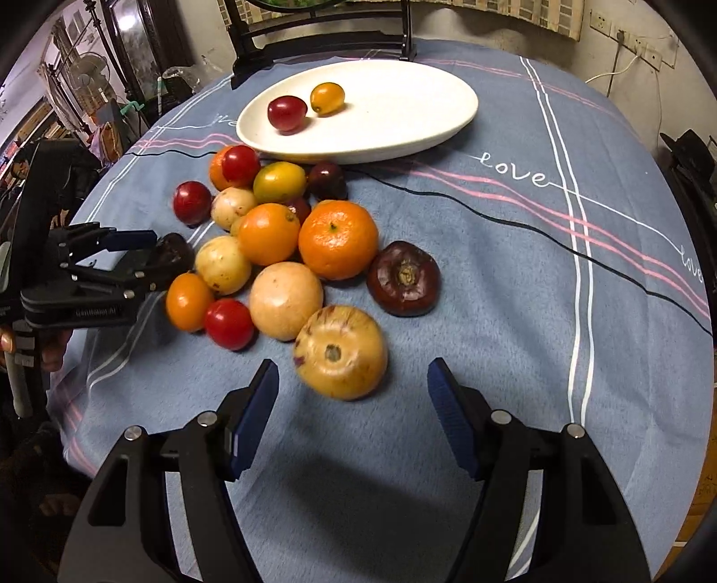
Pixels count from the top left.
Of point x=481, y=120 and point x=497, y=339, the more distant from the viewpoint is point x=481, y=120.
Behind point x=295, y=286, at a greater camera distance, sits point x=269, y=113, by nine centimetres.
Point x=350, y=310 has a depth from the camera of thirteen centimetres.
